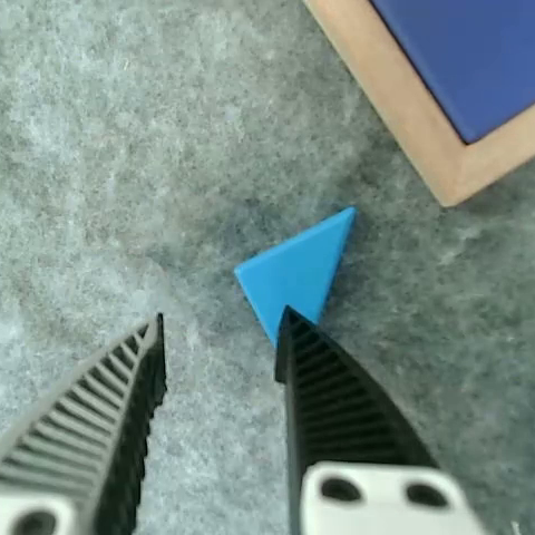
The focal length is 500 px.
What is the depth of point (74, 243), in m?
0.150
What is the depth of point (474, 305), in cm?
13.3
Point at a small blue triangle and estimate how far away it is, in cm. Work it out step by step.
Location: (294, 273)
Edge pixels: (293, 237), (325, 300)
Size in pixels = √((325 - 293)² + (300 - 237)²) = 71 px
Real size ≈ 1.8 cm
Depth = focal length × real size / size in pixels = 500 × 1.8 / 71 = 12.7 cm
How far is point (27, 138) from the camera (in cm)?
14.9
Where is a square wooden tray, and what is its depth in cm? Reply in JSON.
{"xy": [455, 167], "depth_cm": 12.1}
